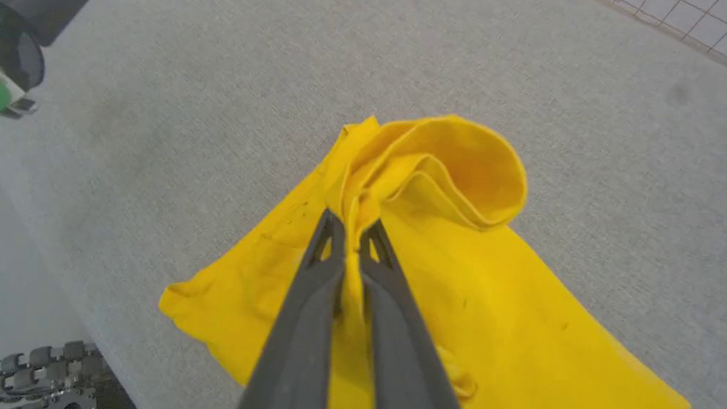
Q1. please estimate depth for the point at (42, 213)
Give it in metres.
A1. 0.257

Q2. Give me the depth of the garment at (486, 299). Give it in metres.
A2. 0.189

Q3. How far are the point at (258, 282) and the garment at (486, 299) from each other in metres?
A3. 0.125

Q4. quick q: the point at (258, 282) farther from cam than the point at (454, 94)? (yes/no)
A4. no

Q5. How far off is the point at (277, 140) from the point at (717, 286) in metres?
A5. 0.279

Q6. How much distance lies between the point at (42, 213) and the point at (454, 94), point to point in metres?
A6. 0.330

